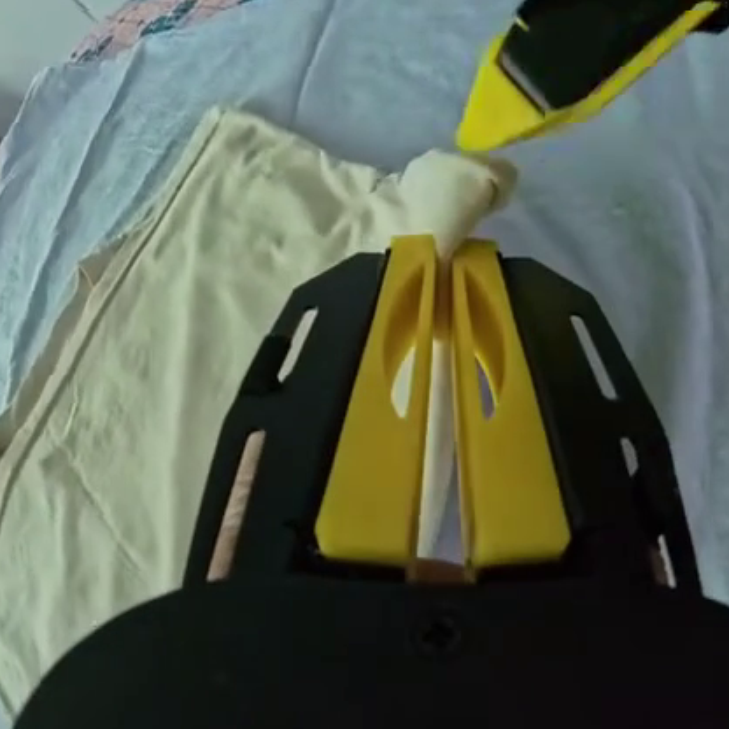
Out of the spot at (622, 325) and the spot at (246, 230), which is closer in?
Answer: The spot at (622, 325)
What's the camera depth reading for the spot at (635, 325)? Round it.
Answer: Roughly 30 centimeters
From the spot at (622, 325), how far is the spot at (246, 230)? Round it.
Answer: Roughly 36 centimeters
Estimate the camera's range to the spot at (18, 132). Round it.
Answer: Roughly 76 centimeters
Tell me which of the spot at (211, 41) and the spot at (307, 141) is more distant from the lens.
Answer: The spot at (211, 41)
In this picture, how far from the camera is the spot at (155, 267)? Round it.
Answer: Roughly 53 centimeters
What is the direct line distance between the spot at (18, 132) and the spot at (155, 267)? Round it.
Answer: Roughly 59 centimeters
